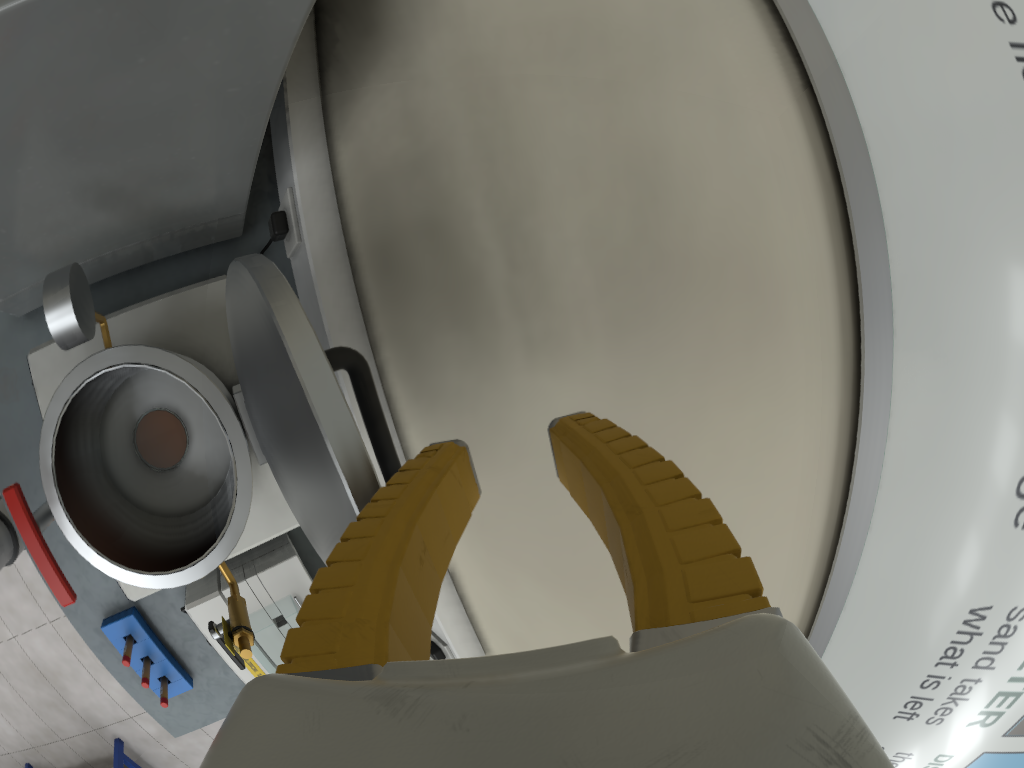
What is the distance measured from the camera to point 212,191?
0.332 meters

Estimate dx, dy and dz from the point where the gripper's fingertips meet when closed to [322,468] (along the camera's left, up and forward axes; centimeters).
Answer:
(8.4, -0.4, -0.7)

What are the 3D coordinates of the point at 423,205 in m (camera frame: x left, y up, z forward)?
(0.080, 0.162, 0.327)

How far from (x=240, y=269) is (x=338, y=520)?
14.4cm

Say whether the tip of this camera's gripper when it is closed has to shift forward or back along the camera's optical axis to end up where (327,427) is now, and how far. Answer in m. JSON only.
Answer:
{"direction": "back", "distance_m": 0.026}

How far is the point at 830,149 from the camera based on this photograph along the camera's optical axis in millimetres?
107

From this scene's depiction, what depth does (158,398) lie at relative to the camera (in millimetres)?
385

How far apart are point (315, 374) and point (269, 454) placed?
0.210m

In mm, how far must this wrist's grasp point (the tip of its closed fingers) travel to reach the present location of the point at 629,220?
141

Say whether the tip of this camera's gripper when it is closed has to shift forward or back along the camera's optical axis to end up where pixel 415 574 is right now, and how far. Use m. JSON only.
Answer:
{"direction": "back", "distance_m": 0.069}

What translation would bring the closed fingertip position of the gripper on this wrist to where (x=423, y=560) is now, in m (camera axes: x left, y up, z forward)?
(0.026, -0.018, -0.061)

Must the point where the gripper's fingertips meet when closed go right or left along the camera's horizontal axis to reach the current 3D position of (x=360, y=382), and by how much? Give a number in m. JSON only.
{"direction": "left", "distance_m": 0.090}

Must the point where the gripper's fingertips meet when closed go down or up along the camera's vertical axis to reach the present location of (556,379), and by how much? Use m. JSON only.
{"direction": "up", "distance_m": 0.036}

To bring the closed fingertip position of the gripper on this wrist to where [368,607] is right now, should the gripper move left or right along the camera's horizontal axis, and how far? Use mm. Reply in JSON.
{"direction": "left", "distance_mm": 32}

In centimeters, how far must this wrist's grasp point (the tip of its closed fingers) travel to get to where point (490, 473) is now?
23.4

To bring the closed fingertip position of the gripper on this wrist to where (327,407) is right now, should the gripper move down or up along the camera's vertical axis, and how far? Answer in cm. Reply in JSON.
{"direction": "up", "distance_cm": 2.4}

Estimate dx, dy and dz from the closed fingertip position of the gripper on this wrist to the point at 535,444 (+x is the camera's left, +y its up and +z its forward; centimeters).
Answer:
(-1.9, -1.7, 15.6)

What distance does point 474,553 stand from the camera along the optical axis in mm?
499

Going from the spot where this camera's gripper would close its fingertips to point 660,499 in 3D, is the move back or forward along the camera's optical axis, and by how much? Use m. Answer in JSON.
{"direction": "back", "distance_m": 0.078}

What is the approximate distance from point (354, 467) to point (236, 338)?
0.612 feet
